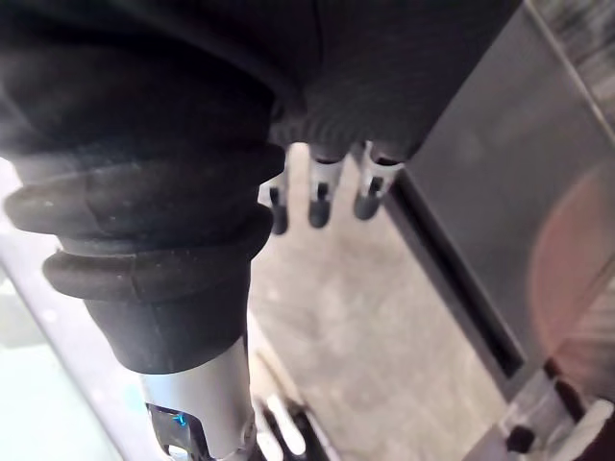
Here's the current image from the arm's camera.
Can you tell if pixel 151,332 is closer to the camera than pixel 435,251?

yep

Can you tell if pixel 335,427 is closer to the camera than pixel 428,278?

yep

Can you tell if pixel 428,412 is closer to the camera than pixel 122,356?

nope

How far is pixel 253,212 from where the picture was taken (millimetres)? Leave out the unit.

67

